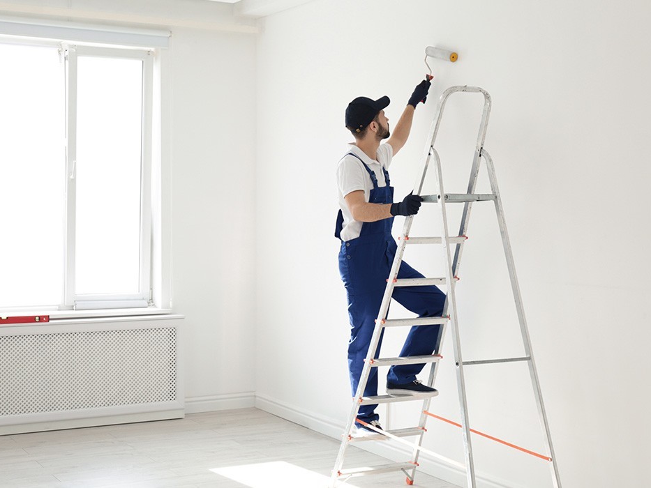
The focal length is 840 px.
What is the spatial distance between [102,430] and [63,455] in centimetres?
65

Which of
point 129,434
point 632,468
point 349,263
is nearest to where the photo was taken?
point 632,468

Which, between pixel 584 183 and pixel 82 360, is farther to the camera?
pixel 82 360

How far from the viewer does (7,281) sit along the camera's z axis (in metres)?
5.51

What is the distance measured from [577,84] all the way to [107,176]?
11.3ft

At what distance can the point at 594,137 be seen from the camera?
11.1ft

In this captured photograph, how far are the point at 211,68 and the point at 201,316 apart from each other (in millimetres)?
1755

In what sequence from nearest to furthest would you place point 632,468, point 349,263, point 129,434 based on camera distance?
point 632,468 → point 349,263 → point 129,434

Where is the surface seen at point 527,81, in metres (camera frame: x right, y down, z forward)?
(0.89, -0.72, 3.70)

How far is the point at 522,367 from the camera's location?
3.75 meters

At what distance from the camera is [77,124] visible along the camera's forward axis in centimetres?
565

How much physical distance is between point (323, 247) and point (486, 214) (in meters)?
1.58

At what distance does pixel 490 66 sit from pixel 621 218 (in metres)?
1.03

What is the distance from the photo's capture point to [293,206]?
5.64 m

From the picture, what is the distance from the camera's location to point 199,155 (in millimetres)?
5900

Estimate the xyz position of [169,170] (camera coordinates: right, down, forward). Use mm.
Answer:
(-1077, -509, 5802)

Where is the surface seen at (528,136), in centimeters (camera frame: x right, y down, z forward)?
(89, -47, 370)

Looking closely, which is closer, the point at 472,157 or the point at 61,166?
the point at 472,157

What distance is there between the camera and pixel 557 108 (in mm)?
3560

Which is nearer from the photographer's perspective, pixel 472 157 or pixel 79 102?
pixel 472 157

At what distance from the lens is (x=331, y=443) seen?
16.6 ft

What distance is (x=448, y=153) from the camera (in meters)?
4.17

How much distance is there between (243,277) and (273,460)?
172 cm
